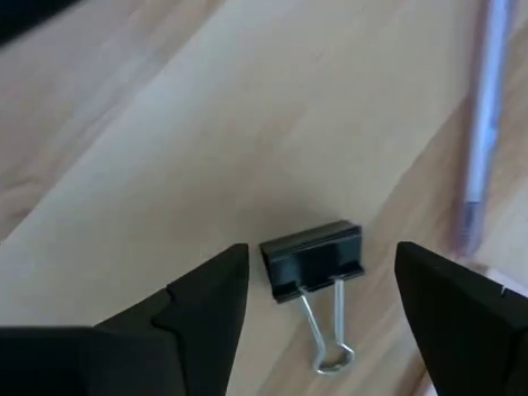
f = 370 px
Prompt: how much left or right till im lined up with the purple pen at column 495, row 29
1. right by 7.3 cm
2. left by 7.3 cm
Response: 1

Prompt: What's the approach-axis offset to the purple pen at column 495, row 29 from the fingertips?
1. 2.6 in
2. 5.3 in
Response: 1

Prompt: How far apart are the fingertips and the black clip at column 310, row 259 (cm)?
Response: 1.3 cm.

